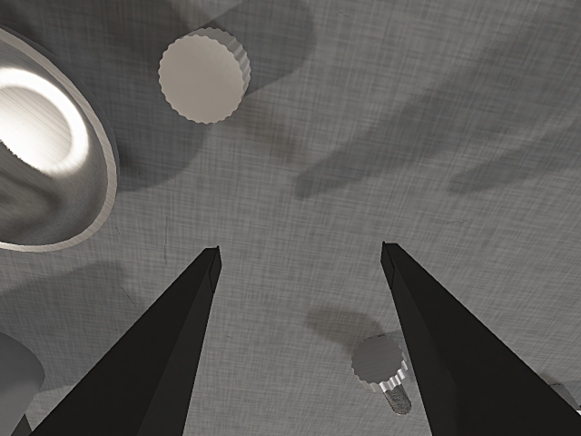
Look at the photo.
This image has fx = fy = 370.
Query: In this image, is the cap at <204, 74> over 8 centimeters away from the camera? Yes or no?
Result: yes
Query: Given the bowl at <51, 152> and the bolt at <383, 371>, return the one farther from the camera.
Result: the bolt
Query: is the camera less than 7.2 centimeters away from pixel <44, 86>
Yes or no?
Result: no
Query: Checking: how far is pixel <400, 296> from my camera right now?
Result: 11.8 centimeters
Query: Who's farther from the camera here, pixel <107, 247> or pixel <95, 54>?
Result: pixel <107, 247>
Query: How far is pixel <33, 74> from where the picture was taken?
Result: 12.9 centimeters
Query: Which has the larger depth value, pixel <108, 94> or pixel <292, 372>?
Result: pixel <292, 372>
